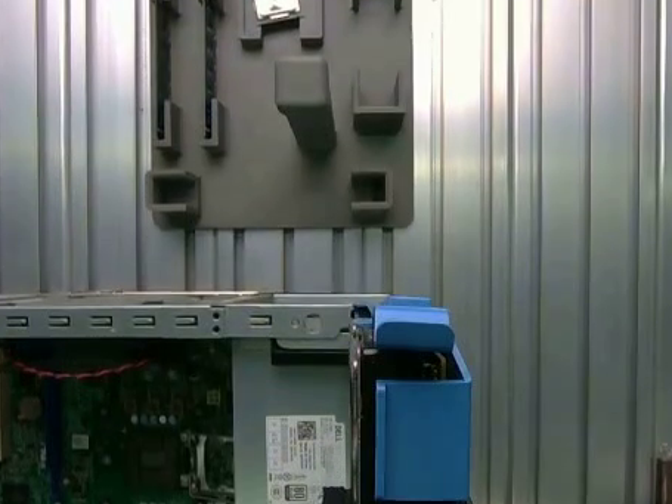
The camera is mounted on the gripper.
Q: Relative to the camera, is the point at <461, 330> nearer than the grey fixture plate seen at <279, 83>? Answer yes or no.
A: No.
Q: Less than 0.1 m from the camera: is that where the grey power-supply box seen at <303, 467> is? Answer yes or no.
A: No.
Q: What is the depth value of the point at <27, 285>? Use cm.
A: Estimated at 48.2 cm.
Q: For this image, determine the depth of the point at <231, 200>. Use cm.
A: Depth: 46.9 cm.
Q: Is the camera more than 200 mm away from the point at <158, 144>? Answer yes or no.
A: Yes.
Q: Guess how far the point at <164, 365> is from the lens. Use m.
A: It's roughly 0.451 m from the lens.
